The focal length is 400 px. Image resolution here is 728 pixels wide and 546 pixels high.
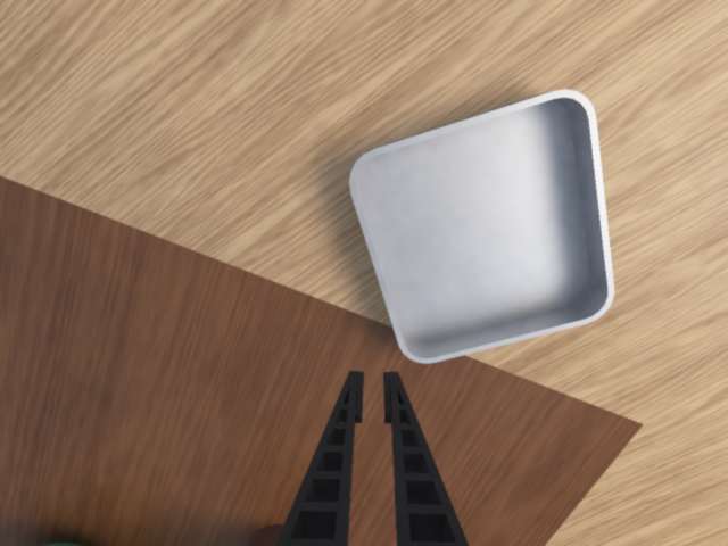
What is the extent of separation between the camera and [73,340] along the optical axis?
0.844ft

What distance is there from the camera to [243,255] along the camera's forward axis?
23.7 cm

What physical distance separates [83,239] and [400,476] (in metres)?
0.230

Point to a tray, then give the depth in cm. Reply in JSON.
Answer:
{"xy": [489, 226], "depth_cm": 22.6}

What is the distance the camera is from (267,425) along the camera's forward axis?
0.278 meters

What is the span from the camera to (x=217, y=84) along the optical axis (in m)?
0.206

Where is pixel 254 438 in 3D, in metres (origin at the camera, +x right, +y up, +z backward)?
(-0.078, -0.118, -0.282)

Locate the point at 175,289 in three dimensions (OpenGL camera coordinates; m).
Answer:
(-0.116, -0.010, -0.244)

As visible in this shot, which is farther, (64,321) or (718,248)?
(64,321)

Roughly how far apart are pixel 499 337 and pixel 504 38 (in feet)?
0.523

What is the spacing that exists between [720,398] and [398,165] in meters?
0.269

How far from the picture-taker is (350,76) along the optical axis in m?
0.204

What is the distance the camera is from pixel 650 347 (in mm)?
254

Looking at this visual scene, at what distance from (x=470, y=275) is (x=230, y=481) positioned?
0.233 metres

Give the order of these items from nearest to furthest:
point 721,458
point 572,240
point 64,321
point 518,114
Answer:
point 518,114 → point 572,240 → point 64,321 → point 721,458

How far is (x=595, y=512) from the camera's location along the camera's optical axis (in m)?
0.302

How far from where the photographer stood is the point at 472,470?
0.949 ft

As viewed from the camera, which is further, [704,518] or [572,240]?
[704,518]
